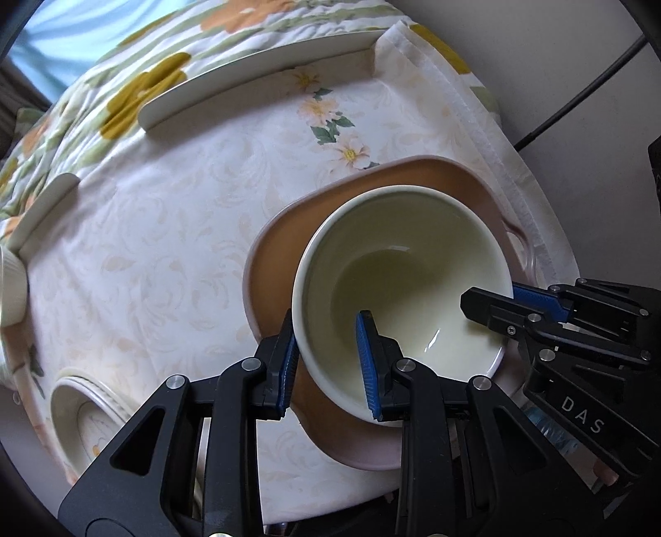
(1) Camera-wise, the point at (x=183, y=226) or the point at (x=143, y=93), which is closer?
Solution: the point at (x=183, y=226)
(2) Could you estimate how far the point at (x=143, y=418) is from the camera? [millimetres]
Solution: 48 mm
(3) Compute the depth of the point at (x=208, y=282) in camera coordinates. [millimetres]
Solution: 180 mm
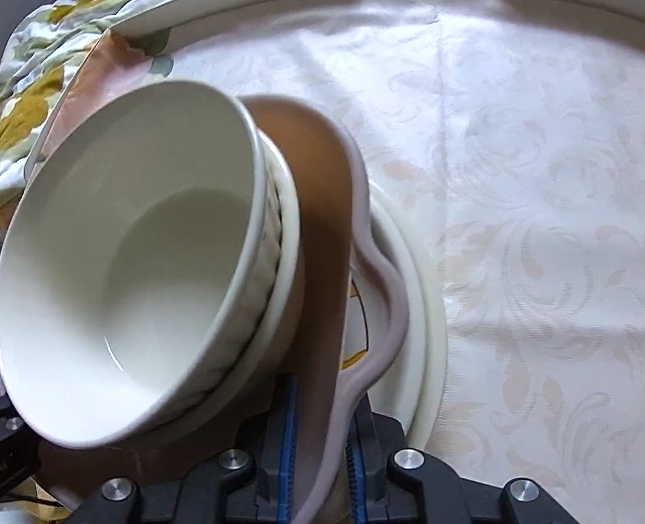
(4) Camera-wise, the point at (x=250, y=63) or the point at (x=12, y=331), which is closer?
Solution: the point at (x=12, y=331)
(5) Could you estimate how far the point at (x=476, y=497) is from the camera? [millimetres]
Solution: 66 mm
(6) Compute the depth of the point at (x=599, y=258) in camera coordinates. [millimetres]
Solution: 150 mm
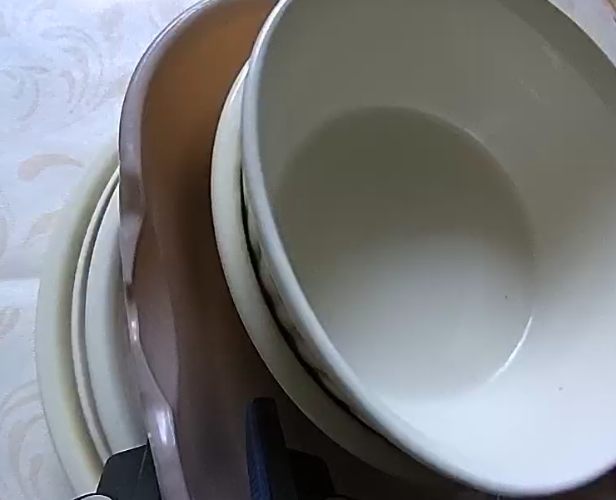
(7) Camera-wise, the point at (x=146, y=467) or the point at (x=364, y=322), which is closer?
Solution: the point at (x=146, y=467)
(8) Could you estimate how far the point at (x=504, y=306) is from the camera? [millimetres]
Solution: 142 mm
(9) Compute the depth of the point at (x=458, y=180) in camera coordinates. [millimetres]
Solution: 147 mm
